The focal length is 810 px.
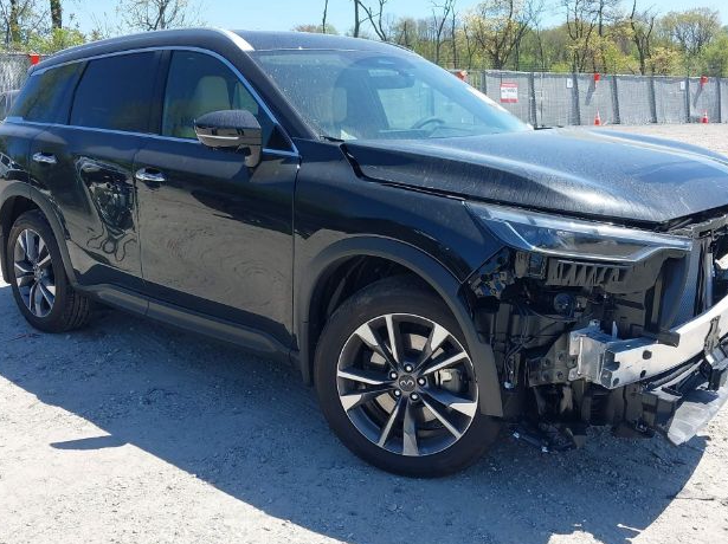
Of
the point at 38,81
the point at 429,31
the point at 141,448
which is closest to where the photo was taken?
the point at 141,448

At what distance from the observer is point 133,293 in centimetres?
468

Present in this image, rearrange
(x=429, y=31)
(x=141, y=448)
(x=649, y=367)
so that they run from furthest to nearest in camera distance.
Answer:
(x=429, y=31) > (x=141, y=448) > (x=649, y=367)

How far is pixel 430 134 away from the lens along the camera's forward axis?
4030 millimetres

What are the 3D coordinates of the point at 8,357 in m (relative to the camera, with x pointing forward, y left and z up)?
(5.14, 2.21, -0.53)

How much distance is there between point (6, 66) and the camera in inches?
882

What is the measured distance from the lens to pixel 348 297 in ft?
11.9

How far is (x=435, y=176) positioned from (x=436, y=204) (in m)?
0.13

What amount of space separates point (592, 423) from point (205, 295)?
206 cm

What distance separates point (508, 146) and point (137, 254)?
7.16ft

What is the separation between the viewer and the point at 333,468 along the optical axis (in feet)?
11.9

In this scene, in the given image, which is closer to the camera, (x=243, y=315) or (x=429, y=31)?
(x=243, y=315)

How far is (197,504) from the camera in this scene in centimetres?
337

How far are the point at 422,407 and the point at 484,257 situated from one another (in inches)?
30.8

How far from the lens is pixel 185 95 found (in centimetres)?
441

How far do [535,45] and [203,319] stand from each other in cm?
6496

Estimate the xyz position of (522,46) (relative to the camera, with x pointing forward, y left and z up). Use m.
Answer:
(61.92, -12.31, 17.50)

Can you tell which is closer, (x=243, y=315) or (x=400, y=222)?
(x=400, y=222)

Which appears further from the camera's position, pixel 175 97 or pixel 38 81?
pixel 38 81

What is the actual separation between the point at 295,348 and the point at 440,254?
1003mm

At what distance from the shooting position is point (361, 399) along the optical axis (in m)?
3.52

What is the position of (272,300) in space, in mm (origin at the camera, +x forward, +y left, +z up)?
(3845, 430, -136)

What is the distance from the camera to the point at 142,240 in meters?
4.50
